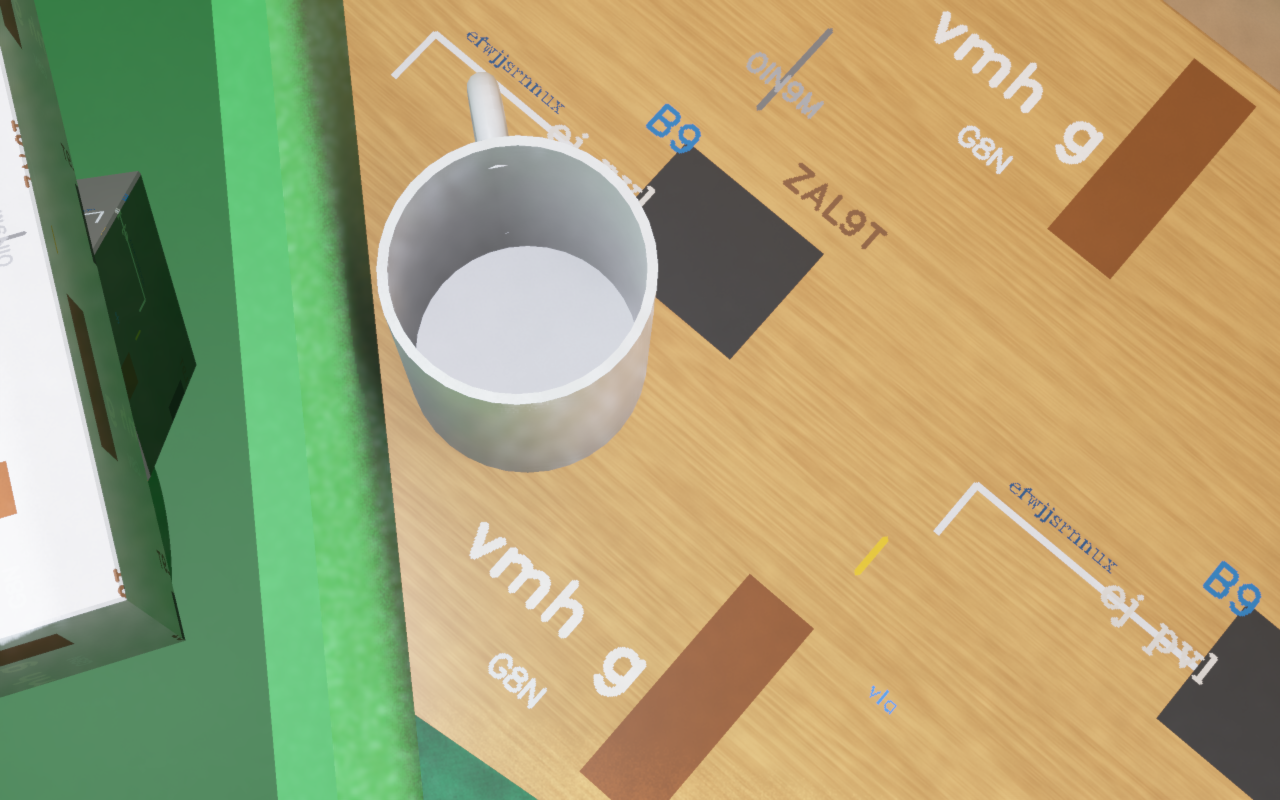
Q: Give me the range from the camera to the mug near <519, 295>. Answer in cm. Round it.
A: 64 centimeters
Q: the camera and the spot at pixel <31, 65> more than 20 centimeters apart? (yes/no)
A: yes
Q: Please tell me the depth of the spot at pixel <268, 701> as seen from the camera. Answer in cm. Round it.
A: 61 centimeters
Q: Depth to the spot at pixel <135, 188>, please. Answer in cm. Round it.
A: 55 centimeters
